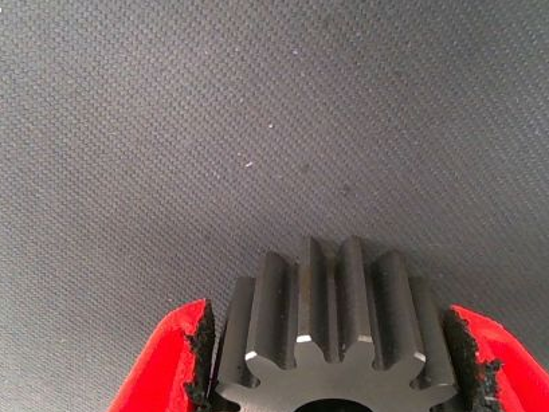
> In this picture, how far from the camera is the surface at column 328, row 299, in centimetres?
8.6
> Judging from the image, how far is the surface at column 179, row 55 from the surface at column 38, row 392, in centimetres?
8.9
> Tell me how far into the scene the surface at column 108, row 306 sits, measured from the camera. [centimetres]
10.5
> please estimate depth for the surface at column 38, row 392
[centimetres]
12.2
> Measured from the camera, is the surface at column 179, row 55 farther than the surface at column 134, row 293? True or false?
False.
> Let me know the depth of the surface at column 345, row 383. [centimetres]
7.9
